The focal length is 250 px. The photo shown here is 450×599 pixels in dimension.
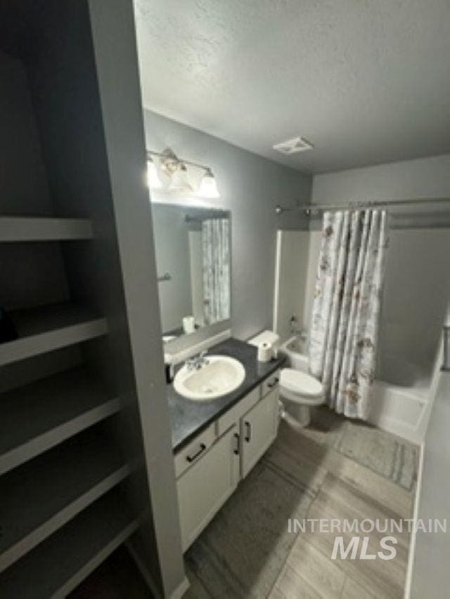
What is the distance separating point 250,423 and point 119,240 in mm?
1399

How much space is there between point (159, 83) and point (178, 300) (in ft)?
3.75

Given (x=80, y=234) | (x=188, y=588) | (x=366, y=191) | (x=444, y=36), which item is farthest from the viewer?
(x=366, y=191)

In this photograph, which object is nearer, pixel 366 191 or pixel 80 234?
pixel 80 234

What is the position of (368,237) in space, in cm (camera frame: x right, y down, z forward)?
(114, -50, 201)

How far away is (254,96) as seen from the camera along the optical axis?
1.23m

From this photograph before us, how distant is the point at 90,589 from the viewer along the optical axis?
1223 millimetres

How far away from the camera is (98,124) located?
61 centimetres

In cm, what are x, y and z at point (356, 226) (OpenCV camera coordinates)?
(107, -59, 204)

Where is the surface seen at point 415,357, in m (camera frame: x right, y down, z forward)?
(1.89, 0.58, 2.49)

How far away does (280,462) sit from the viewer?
1.89 meters

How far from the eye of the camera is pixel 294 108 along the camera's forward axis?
4.37 feet

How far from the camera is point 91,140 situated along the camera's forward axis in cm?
65

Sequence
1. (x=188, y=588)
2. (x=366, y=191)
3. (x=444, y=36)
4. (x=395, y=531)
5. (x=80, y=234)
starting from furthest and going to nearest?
1. (x=366, y=191)
2. (x=395, y=531)
3. (x=188, y=588)
4. (x=444, y=36)
5. (x=80, y=234)

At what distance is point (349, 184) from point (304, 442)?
98.1 inches

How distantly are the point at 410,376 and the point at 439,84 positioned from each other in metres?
2.35

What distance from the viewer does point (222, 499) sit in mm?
1493

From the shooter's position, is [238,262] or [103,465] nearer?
[103,465]

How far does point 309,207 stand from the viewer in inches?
93.1

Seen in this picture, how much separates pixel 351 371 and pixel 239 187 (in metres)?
1.81

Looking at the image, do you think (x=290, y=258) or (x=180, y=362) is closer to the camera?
(x=180, y=362)

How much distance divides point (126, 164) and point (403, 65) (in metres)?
1.17

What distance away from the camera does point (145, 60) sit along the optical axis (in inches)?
38.8
